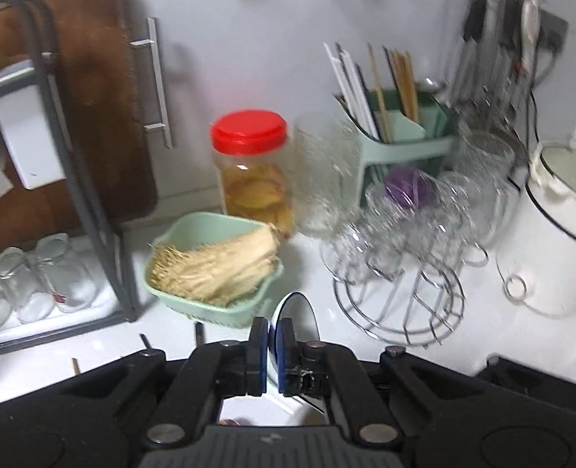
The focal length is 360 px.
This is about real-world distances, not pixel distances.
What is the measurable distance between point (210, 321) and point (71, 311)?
0.193 meters

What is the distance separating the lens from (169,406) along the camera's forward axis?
6.7 centimetres

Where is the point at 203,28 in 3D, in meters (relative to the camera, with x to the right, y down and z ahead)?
(-0.102, -0.257, 0.391)

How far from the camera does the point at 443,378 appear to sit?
7.9 cm

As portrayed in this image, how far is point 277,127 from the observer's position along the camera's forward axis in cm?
43.0

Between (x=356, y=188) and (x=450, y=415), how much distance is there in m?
0.419

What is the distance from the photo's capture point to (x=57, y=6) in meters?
0.281

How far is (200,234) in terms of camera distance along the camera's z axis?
0.470m

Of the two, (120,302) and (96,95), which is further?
(120,302)

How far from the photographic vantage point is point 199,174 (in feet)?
1.720

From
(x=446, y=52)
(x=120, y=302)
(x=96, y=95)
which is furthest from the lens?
(x=446, y=52)

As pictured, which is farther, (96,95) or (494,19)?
(494,19)

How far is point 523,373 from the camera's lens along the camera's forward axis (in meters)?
0.199

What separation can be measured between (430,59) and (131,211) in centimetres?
52.6

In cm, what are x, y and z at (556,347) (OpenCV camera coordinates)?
(37.2, 15.1, 37.8)

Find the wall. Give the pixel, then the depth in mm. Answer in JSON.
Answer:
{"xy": [418, 28], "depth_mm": 489}

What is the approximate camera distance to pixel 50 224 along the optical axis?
1.267 ft

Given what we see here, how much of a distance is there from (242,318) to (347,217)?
16.7cm

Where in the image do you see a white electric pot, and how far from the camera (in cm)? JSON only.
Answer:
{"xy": [573, 229], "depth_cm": 33.4}
